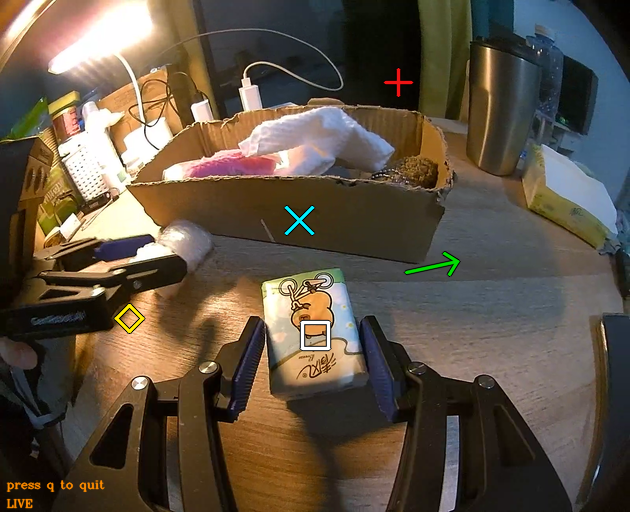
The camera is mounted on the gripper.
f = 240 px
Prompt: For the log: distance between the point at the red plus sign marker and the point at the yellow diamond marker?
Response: 92.2 centimetres

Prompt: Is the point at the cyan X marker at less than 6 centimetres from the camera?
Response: no

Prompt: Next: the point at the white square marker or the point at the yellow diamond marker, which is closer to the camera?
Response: the point at the white square marker

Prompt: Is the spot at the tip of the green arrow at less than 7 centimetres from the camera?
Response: no

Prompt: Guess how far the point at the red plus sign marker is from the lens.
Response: 63.1 centimetres

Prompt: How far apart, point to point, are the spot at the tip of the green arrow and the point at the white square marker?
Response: 11.9 centimetres

